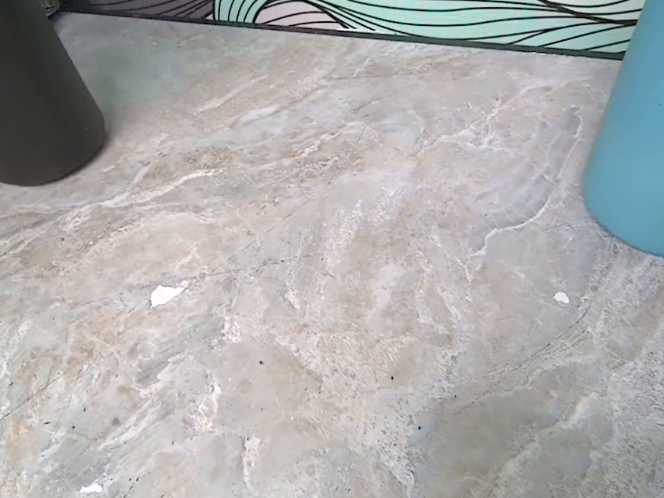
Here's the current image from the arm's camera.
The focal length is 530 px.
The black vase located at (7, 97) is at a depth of 14.7in.
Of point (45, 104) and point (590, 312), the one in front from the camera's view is point (590, 312).
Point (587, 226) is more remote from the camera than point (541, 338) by 1.9in.
